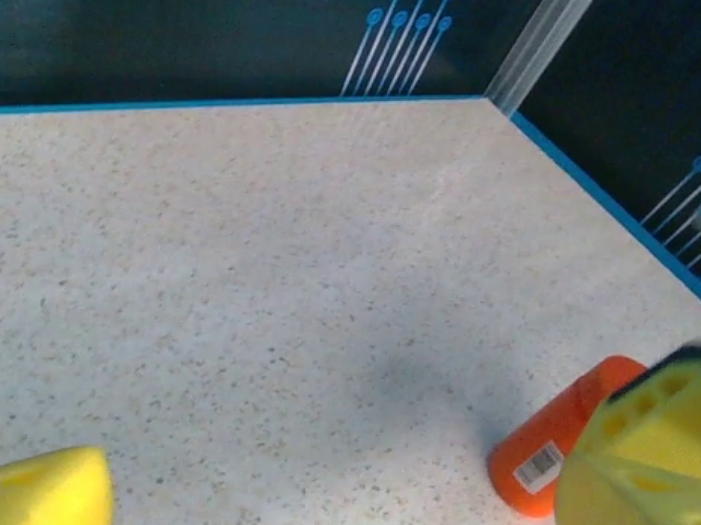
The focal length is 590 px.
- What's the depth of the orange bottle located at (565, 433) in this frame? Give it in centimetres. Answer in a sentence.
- The range from the camera to the orange bottle located at (565, 433) is 32.6 centimetres.
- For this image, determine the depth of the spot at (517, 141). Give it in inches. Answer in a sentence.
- Measured from the camera, the spot at (517, 141) is 29.4 inches away.
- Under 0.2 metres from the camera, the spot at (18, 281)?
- No.
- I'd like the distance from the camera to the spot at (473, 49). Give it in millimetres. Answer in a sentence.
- From the viewpoint of this photo, the spot at (473, 49) is 743 millimetres away.
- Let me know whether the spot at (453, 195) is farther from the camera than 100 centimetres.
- No.
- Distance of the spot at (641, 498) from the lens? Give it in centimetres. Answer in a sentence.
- Looking through the camera, the spot at (641, 498) is about 7.2 centimetres away.
